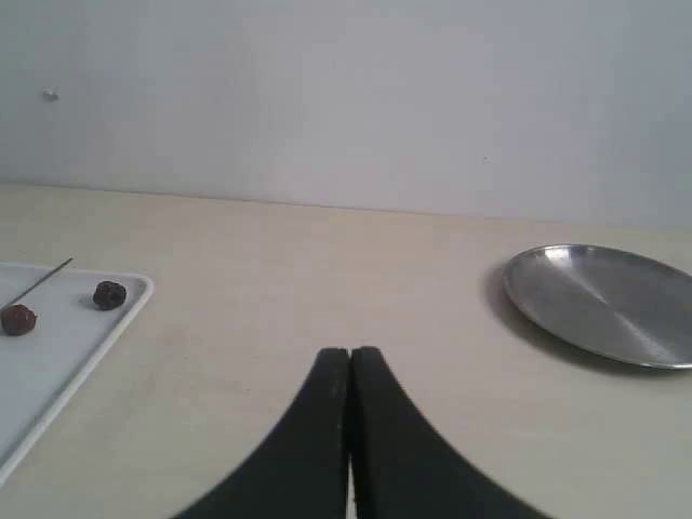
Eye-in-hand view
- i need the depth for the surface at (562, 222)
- ~27.8 in
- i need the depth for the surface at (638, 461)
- ~14.2 in
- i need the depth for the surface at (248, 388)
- ~15.7 in
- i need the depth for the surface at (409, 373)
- ~16.6 in
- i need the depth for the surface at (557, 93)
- ~24.7 in
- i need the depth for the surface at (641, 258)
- ~22.6 in
